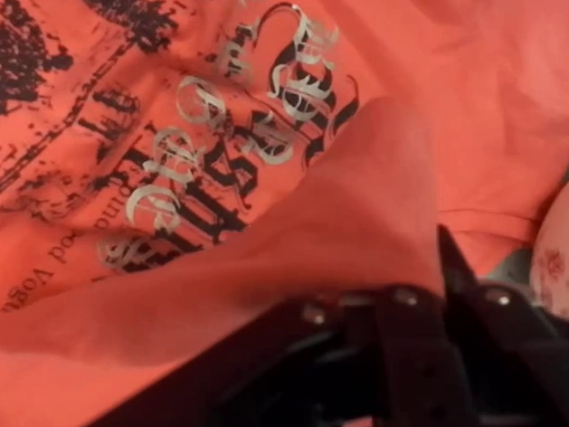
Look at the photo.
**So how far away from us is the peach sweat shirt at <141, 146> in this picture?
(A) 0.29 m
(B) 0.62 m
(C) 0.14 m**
(A)

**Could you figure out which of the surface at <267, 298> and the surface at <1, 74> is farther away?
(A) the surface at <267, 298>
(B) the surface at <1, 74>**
(B)

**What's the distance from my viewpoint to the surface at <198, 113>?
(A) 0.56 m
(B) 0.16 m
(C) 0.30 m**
(C)

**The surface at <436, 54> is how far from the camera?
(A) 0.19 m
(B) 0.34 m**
(B)

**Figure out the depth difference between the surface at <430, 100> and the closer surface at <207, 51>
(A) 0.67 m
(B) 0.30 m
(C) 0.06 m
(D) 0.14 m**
(C)

